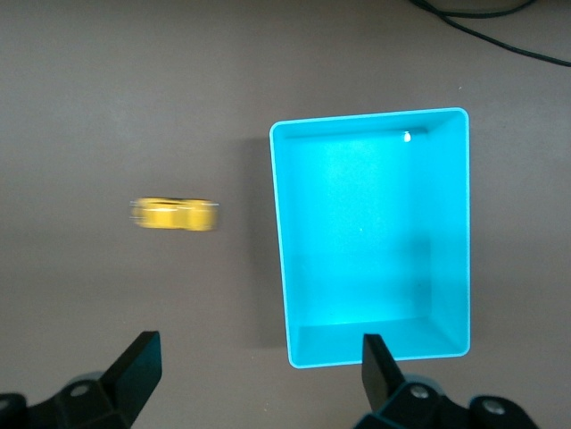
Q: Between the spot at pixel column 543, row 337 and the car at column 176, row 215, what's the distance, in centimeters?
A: 60.5 cm
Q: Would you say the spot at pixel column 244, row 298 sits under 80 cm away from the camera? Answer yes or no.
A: yes
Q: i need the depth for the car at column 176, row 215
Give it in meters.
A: 0.510 m
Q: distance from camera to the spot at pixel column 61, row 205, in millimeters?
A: 525 mm
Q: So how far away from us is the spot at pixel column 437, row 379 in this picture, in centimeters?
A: 55.6 cm
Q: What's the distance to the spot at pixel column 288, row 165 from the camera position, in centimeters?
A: 51.3 cm
